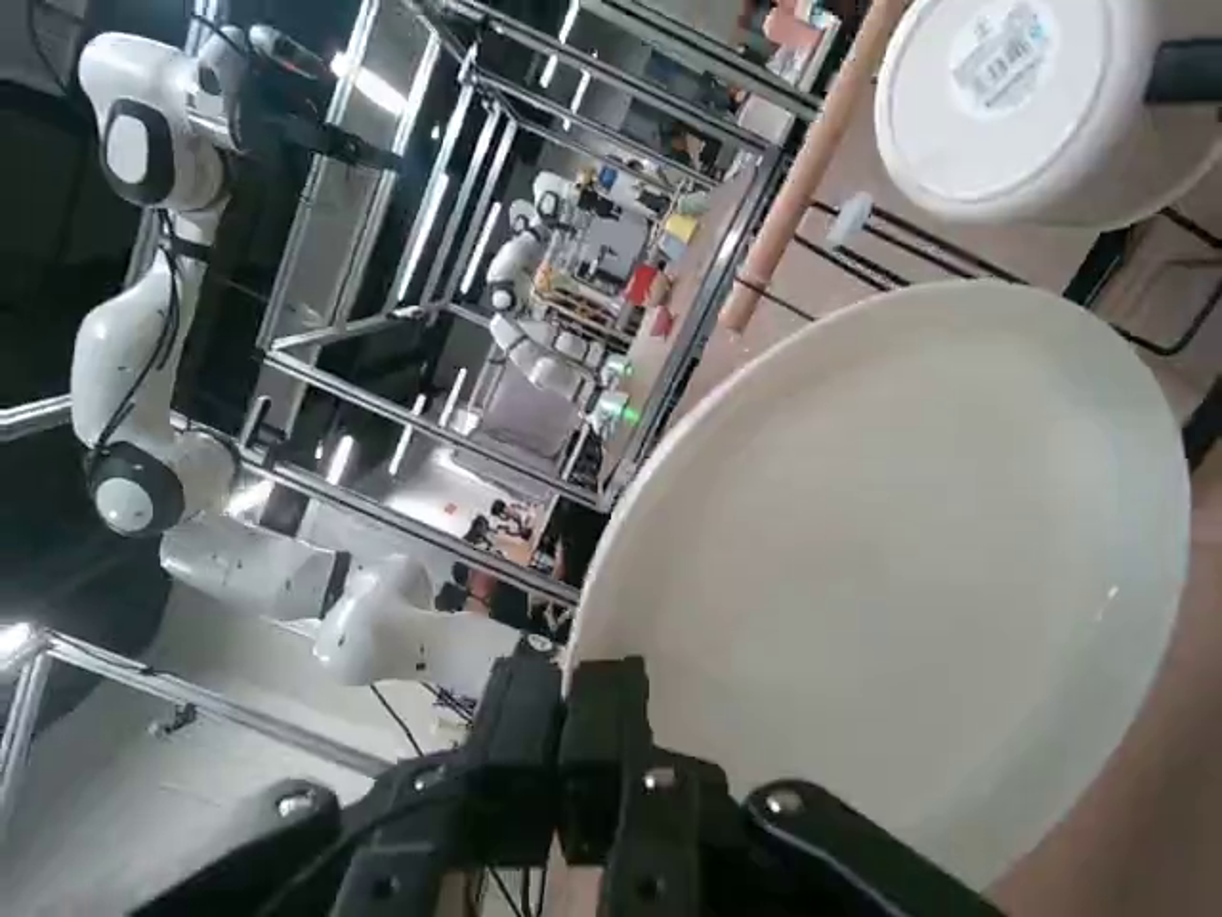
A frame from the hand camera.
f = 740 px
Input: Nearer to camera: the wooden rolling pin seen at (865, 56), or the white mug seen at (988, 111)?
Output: The white mug.
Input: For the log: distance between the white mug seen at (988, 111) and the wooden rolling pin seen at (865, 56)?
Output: 77 millimetres.
